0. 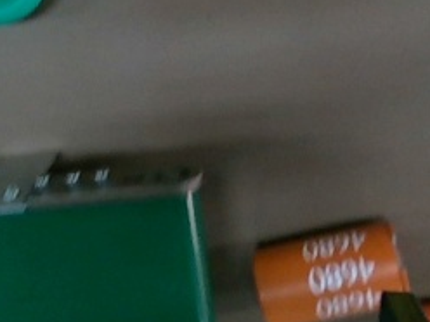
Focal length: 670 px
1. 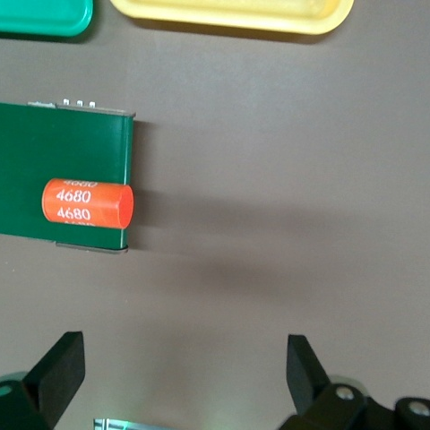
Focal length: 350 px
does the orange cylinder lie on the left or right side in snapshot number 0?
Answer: right
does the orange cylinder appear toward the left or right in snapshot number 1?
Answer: left
